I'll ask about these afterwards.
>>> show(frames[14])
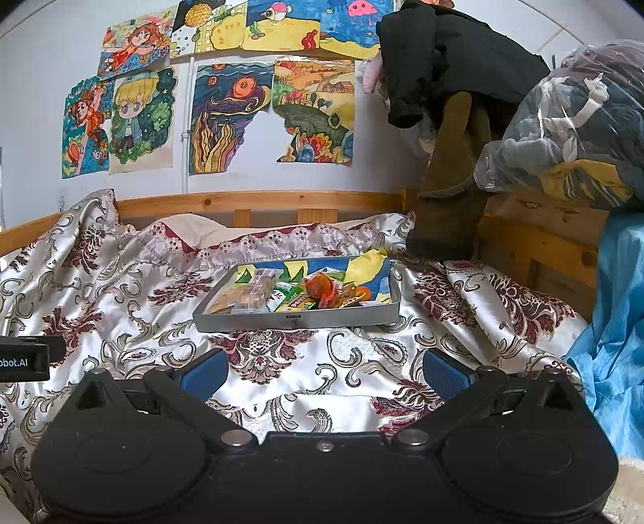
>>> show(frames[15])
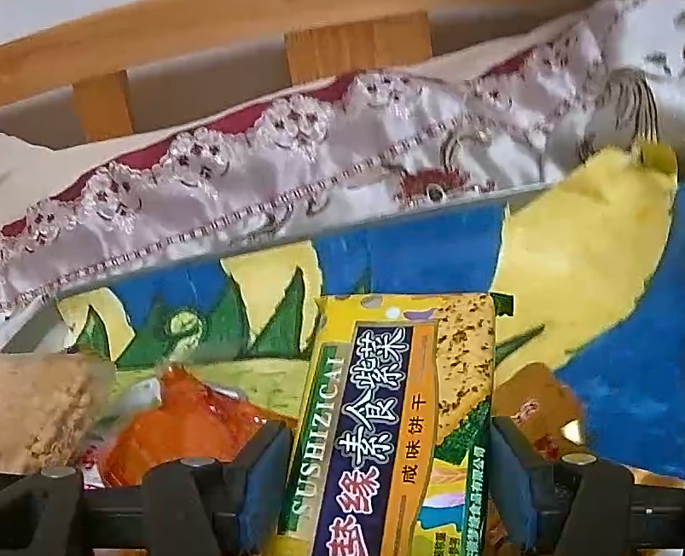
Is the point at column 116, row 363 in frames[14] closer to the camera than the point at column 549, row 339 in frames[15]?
No.
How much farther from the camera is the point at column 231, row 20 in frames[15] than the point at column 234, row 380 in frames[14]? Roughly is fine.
114mm.
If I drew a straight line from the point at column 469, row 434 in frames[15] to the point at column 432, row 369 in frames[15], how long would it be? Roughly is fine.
Approx. 20mm.
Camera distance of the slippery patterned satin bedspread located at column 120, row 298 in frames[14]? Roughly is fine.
Approx. 510mm.
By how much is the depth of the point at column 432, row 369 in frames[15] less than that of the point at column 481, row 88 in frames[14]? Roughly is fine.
287mm.
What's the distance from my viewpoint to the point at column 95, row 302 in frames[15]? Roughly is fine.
Approx. 372mm.
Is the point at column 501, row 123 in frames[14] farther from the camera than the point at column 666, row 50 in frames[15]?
Yes.
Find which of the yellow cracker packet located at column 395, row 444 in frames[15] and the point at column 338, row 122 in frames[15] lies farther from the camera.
The point at column 338, row 122 in frames[15].
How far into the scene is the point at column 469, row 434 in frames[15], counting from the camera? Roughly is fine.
Approx. 137mm.
